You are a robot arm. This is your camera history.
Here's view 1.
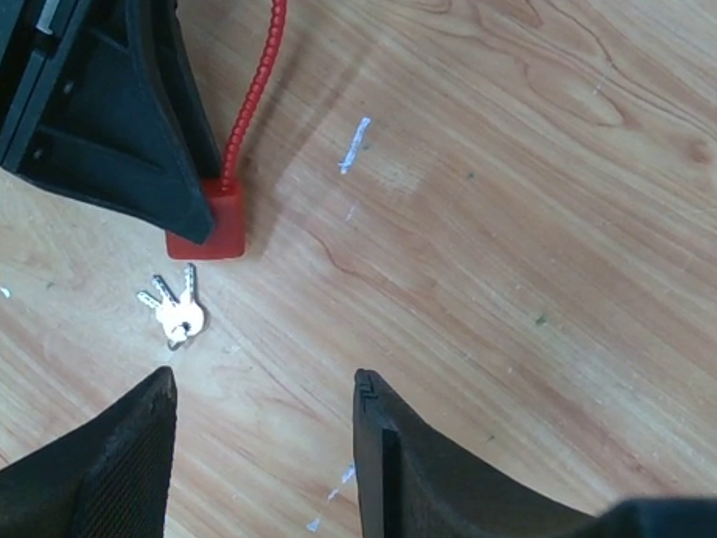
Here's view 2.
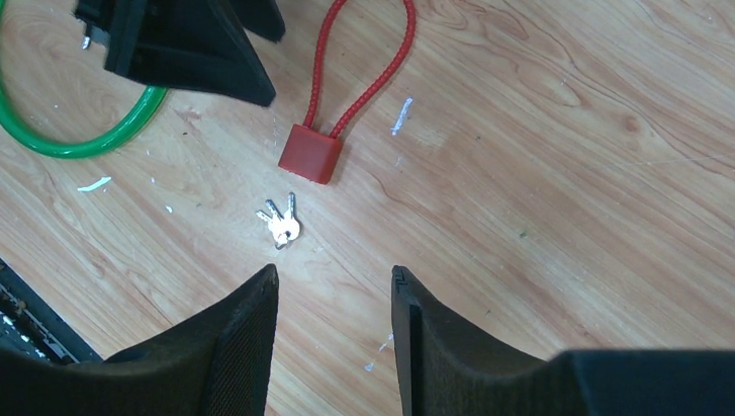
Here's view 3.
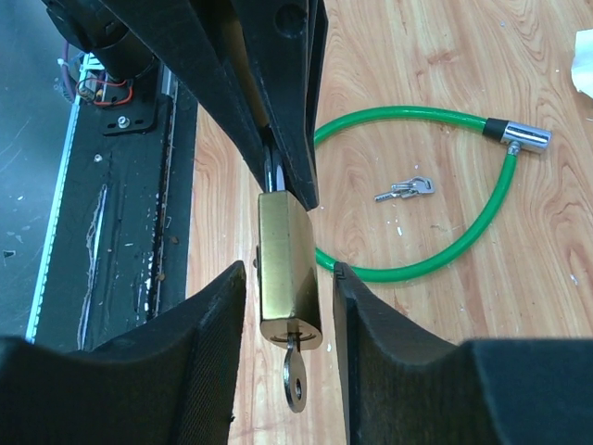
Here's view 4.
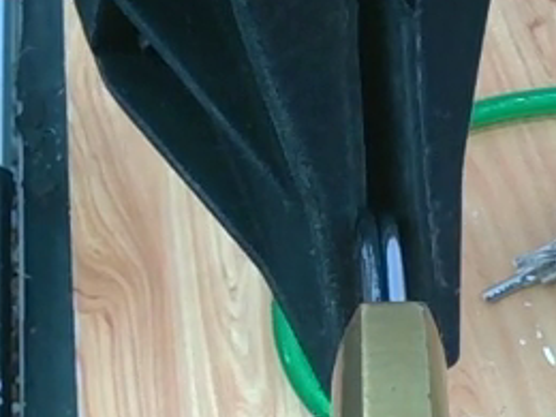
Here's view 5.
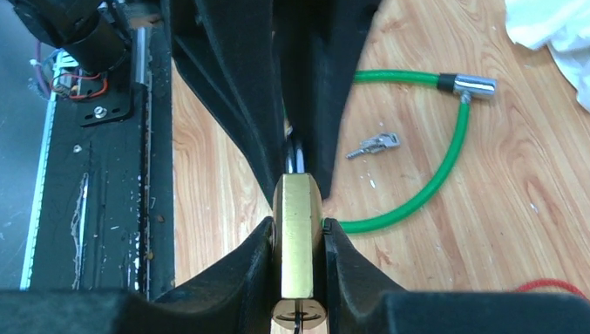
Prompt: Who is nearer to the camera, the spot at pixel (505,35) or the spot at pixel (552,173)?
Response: The spot at pixel (552,173).

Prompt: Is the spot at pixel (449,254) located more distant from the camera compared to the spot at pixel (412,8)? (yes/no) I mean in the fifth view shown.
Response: No.

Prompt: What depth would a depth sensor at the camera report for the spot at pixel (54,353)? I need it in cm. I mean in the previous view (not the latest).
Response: ~46.8 cm.

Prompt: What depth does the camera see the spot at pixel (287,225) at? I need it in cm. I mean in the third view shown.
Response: ~11.6 cm.

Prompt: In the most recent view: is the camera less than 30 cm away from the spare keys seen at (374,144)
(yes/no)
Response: No.

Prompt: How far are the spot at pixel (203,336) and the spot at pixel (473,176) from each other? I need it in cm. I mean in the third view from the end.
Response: ~35.9 cm.

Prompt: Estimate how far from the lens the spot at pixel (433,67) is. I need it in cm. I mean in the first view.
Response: ~29.0 cm.

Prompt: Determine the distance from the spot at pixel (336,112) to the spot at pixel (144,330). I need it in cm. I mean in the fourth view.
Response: ~32.7 cm.

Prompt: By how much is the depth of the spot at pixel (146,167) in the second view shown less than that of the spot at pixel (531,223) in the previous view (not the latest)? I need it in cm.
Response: 7.8 cm.

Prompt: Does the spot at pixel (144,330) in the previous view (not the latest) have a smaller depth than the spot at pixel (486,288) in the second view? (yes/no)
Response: No.

